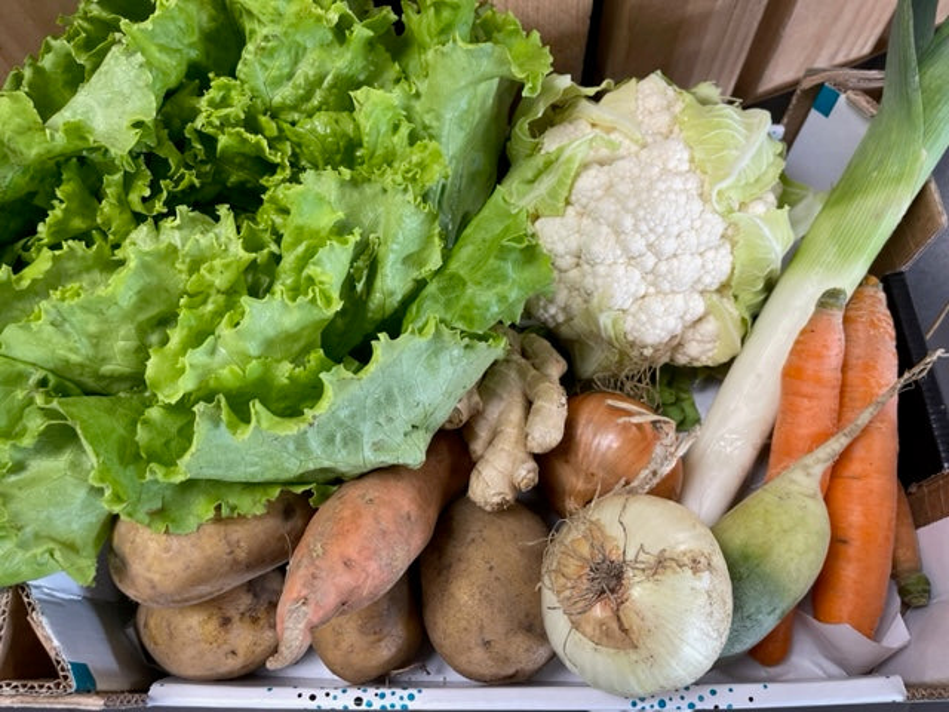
Operator: The green and white root vegetable at (786, 531) — real length?
(A) 17.4 cm
(B) 9.8 cm
(C) 5.5 cm
Robot: (A)
Operator: More than 8.5 cm wide: is that true of the small cauliflower at (650, 221)?
(A) Yes
(B) No
Robot: (A)
Operator: Report the longest visible dimension of the carrot at (805, 420).
(A) 19.5 cm
(B) 41.4 cm
Robot: (A)
Operator: In the real world, how long is the potato at (205, 554)?
(A) 13.5 cm
(B) 9.1 cm
Robot: (B)
